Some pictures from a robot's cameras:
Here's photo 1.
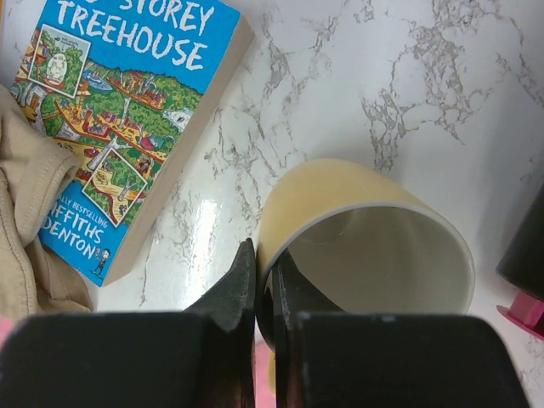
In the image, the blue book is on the left.
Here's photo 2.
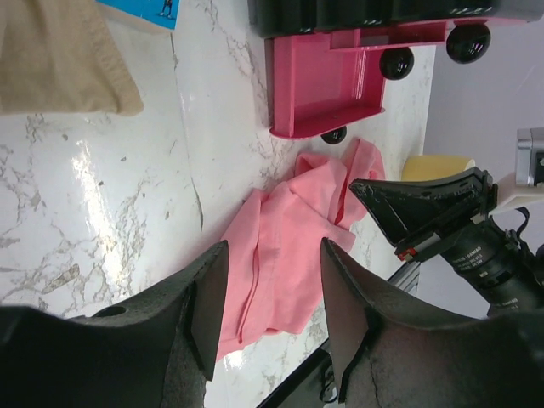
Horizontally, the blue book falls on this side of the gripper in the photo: left
